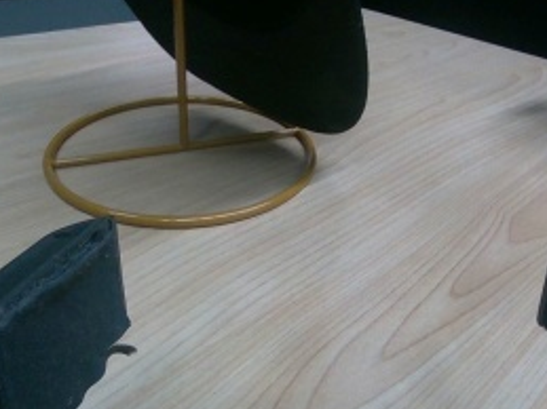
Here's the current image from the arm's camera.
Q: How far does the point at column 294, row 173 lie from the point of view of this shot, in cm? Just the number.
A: 27.2
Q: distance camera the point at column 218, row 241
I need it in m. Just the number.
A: 0.217
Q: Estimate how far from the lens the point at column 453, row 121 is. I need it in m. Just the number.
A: 0.353
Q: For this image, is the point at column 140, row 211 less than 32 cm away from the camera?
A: yes
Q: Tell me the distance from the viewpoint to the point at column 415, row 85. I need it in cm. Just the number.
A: 41.6
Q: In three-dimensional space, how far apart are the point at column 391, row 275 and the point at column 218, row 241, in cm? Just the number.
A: 8.1
